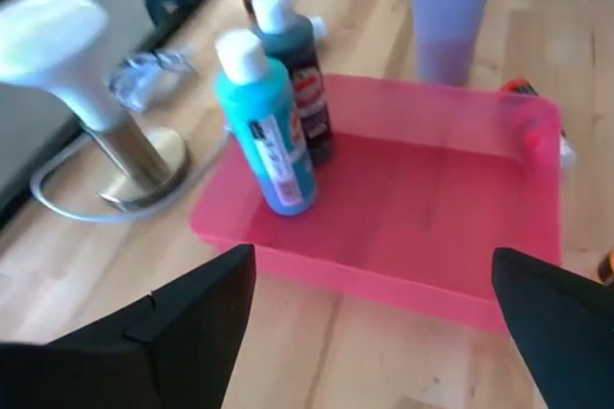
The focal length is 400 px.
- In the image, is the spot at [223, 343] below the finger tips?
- yes
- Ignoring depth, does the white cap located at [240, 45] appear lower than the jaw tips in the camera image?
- no
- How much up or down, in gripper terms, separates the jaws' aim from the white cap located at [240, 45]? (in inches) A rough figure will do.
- up by 2 inches
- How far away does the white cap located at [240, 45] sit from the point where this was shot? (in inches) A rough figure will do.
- around 9 inches
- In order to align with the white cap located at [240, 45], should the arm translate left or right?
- left
